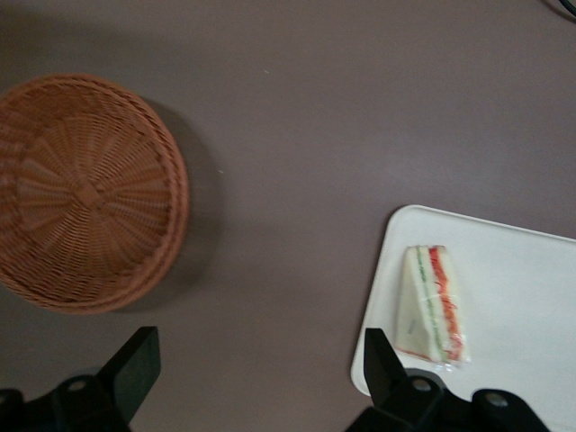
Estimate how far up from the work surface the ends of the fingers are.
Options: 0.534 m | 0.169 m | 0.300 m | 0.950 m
0.300 m
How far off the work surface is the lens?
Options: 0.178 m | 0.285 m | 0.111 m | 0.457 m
0.457 m
